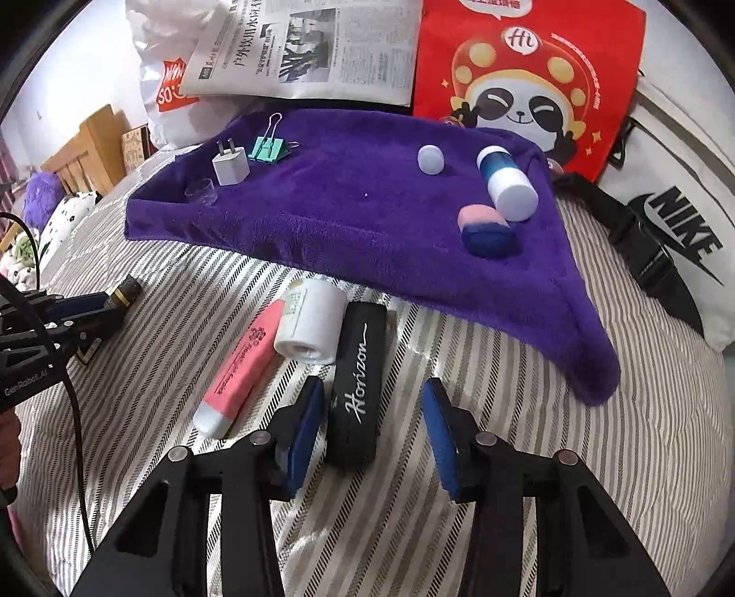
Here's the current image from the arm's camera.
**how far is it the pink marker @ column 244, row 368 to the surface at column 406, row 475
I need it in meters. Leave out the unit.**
0.09

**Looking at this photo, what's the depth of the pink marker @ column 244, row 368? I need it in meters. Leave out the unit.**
0.12

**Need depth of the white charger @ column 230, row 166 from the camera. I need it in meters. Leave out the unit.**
0.21

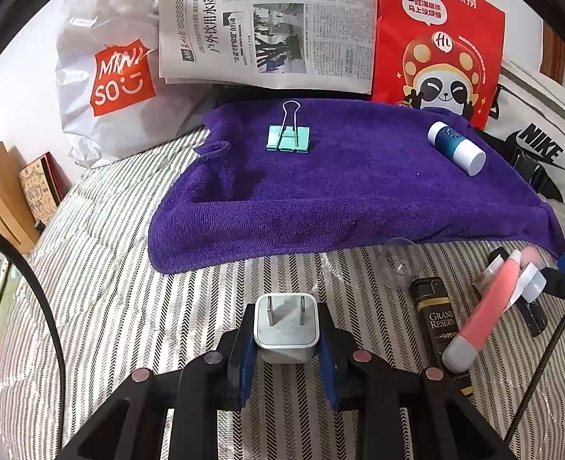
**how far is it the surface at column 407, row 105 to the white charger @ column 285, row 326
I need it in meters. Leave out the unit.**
0.34

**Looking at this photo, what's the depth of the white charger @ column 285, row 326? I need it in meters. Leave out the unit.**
0.09

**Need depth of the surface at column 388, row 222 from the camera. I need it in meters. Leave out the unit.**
0.13

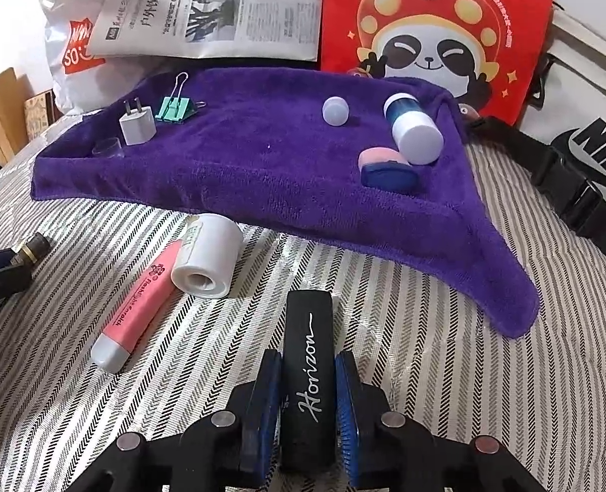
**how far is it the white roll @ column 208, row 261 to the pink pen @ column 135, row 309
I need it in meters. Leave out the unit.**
0.04

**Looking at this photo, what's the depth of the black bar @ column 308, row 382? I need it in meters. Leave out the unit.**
0.10

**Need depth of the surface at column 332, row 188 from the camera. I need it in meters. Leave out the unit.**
0.14

